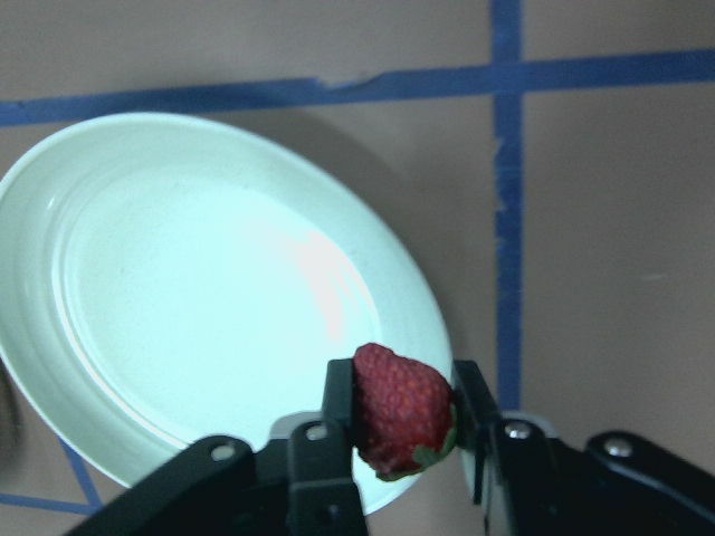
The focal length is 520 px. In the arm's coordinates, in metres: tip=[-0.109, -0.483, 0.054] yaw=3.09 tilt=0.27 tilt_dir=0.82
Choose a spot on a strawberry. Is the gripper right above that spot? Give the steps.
Strawberry: at (403, 415)
Where the gripper would land: (404, 392)
Offset right in the image ~ 0.003 m
Offset up in the image ~ 0.011 m, ignoring height (the point only appears below the landing spot because of the viewpoint)
Image right, in the arm's axes = (cos(yaw), sin(yaw)) = (cos(3.09), sin(3.09)) = (-0.999, 0.052)
Image up, in the arm's axes = (-sin(yaw), cos(yaw)) = (-0.052, -0.999)
Move = offset right * image right + offset up * image up = 0.003 * (-0.999, 0.052) + 0.011 * (-0.052, -0.999) = (-0.004, -0.011) m
New position = tip + move = (-0.109, -0.483) + (-0.004, -0.011) = (-0.113, -0.494) m
Length of the move = sqrt((-0.004)**2 + (-0.011)**2) = 0.012 m
Lined up (within 0.02 m)? 0.012 < 0.02, so yes
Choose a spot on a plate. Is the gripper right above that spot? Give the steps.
Plate: at (190, 270)
Where the gripper would land: (404, 392)
Offset right in the image ~ -0.097 m
Offset up in the image ~ 0.011 m
Image right, in the arm's axes = (cos(yaw), sin(yaw)) = (cos(3.09), sin(3.09)) = (-0.999, 0.052)
Image up, in the arm's axes = (-sin(yaw), cos(yaw)) = (-0.052, -0.999)
Move = offset right * image right + offset up * image up = -0.097 * (-0.999, 0.052) + 0.011 * (-0.052, -0.999) = (0.096, -0.016) m
New position = tip + move = (-0.109, -0.483) + (0.096, -0.016) = (-0.013, -0.499) m
Length of the move = sqrt(0.096**2 + (-0.016)**2) = 0.097 m
Lined up (within 0.02 m)? 0.097 >= 0.02, so no
